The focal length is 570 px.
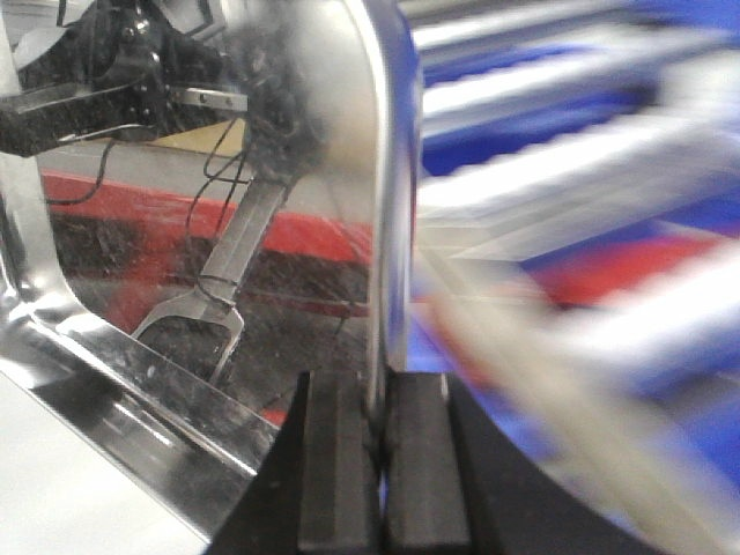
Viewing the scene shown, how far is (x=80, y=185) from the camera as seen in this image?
0.213 m

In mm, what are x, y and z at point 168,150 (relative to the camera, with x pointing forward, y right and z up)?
(180, -63, 34)

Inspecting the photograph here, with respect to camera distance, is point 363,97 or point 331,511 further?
point 363,97

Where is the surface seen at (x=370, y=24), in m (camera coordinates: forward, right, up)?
(0.104, 0.000, 0.042)

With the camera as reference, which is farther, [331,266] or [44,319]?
[44,319]

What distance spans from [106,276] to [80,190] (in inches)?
1.49

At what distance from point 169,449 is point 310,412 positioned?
17.1cm

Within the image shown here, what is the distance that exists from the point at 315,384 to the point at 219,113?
8.8cm

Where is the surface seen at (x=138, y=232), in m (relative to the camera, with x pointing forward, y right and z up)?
(0.204, -0.082, 0.009)

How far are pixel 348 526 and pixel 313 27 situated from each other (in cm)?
9.0

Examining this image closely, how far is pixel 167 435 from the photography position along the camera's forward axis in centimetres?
24.3

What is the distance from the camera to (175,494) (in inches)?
8.92

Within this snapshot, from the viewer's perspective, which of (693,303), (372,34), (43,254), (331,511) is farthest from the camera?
(693,303)

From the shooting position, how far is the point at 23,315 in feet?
0.946

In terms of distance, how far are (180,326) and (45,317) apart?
0.344 feet

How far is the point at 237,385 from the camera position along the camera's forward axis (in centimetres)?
21.2

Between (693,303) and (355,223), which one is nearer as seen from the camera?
(355,223)

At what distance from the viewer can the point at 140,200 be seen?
7.62 inches

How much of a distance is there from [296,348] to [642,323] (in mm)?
261

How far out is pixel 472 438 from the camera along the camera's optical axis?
8.7 centimetres

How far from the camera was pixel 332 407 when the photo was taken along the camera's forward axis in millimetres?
98

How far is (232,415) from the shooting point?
0.224 m

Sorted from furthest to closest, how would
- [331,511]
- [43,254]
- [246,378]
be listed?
1. [43,254]
2. [246,378]
3. [331,511]
